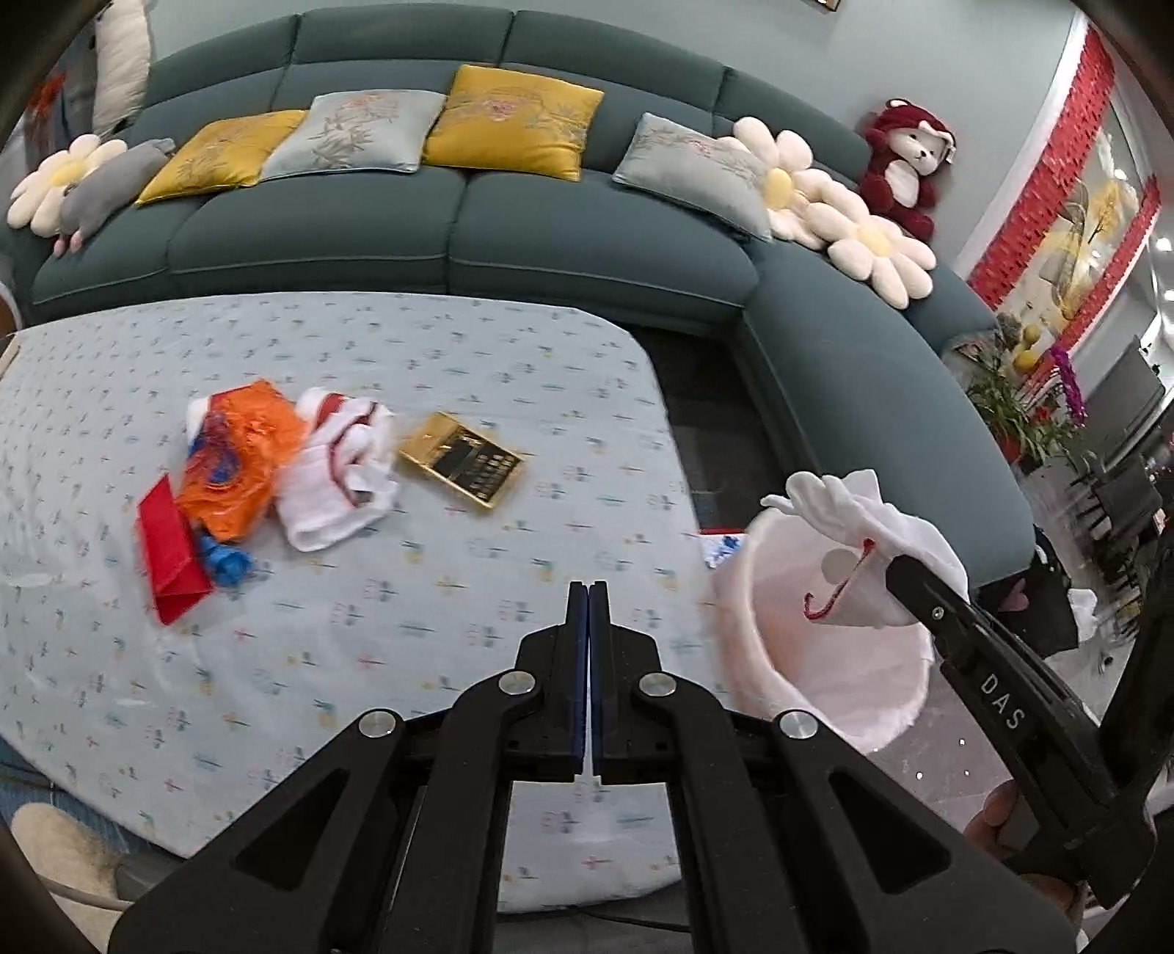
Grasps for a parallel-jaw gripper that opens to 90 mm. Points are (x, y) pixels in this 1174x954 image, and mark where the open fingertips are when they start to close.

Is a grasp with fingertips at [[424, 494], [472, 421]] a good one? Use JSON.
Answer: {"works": true}

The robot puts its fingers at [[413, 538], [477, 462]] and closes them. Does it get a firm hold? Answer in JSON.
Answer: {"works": false, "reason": "finger_hits_object"}

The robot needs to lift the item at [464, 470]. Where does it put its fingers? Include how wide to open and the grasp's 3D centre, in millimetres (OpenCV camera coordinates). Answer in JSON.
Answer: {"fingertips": [[434, 495], [487, 435]], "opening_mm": 75, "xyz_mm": [-102, -11, 353]}

